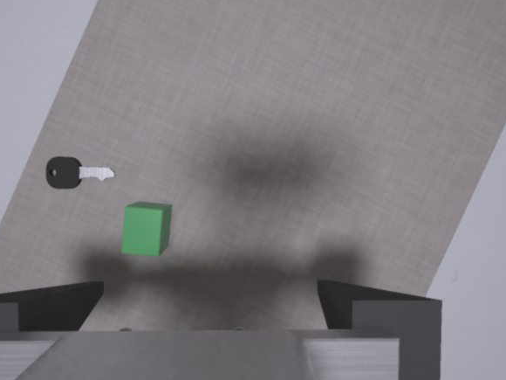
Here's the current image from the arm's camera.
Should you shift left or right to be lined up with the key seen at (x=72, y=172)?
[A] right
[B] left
B
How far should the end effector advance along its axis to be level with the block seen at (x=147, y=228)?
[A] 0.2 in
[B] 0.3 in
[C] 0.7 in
C
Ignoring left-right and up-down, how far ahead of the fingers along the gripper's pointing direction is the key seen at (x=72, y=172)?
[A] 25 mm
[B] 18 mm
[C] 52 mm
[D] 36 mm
D
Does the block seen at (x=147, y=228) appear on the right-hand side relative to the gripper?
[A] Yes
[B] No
B
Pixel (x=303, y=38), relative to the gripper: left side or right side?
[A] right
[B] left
A
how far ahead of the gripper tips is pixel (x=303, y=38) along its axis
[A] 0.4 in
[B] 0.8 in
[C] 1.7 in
C
